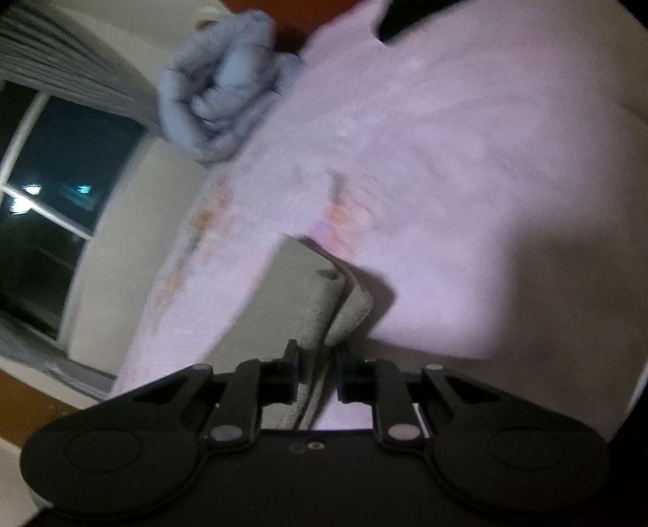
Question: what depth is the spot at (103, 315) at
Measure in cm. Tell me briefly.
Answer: The spot at (103, 315) appears at a camera distance of 153.4cm.

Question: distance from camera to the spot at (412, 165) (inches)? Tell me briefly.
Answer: The spot at (412, 165) lies at roughly 7.4in from the camera.

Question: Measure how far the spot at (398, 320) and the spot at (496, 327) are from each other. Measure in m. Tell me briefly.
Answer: A string stretched from the spot at (398, 320) to the spot at (496, 327) would measure 0.051m.

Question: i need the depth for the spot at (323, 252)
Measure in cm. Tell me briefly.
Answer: In this image, the depth of the spot at (323, 252) is roughly 21.2cm.

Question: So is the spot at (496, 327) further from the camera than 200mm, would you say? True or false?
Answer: false

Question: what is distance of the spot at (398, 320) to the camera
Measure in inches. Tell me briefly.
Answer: The spot at (398, 320) appears at a camera distance of 5.7in.

